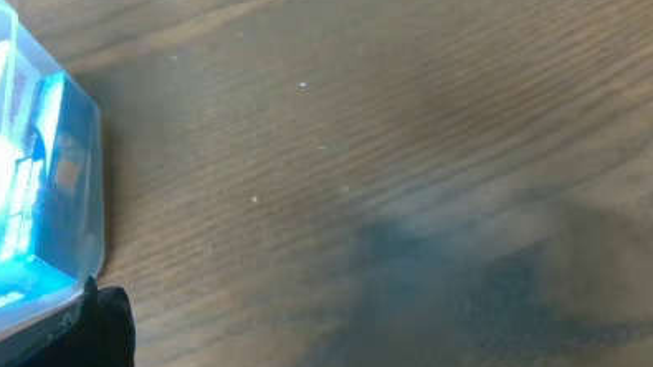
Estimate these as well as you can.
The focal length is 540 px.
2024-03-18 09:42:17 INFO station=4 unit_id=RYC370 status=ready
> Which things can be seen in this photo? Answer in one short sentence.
A clear plastic container with something blue inside, a black gripper tip and a wood-grained surface with small pale specks are in view.
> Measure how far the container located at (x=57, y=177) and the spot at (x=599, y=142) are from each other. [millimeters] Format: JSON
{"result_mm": 224}
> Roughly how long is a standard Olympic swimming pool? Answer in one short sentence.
A standard Olympic swimming pool is 50 metres long.
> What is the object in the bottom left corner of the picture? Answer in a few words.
A black gripper fingertip
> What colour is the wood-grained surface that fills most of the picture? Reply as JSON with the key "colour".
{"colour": "brown"}
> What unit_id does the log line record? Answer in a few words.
RYC370
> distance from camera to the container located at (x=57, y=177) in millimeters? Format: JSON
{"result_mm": 238}
